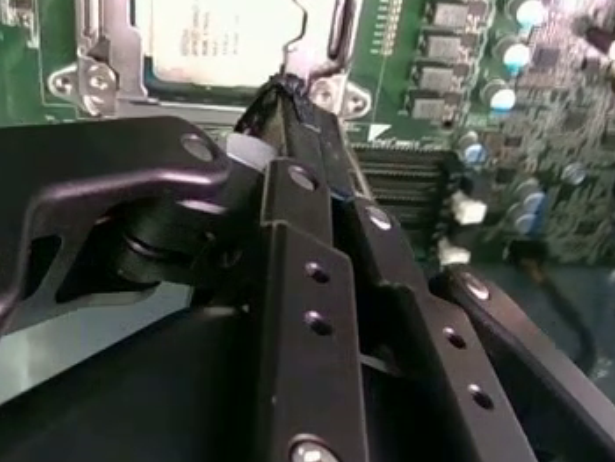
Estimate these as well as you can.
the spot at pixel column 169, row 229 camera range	11.1 centimeters
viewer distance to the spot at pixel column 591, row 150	25.0 centimeters
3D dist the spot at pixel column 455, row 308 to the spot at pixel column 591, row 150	16.5 centimeters
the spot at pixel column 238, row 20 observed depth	19.8 centimeters
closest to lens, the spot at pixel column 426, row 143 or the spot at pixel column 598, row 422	the spot at pixel column 598, row 422
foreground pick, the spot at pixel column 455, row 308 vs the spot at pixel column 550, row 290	the spot at pixel column 455, row 308
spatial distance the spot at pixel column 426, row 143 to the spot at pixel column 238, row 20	8.0 centimeters
